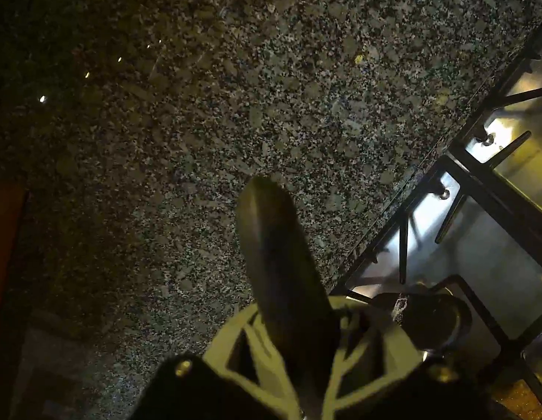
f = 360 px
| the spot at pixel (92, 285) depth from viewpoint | 56 centimetres |
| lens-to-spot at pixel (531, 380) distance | 23 centimetres |
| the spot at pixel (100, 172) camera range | 47 centimetres |
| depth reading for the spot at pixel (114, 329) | 61 centimetres |
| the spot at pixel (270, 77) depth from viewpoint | 43 centimetres |
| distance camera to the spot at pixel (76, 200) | 49 centimetres |
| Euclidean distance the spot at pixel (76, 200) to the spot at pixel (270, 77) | 30 centimetres |
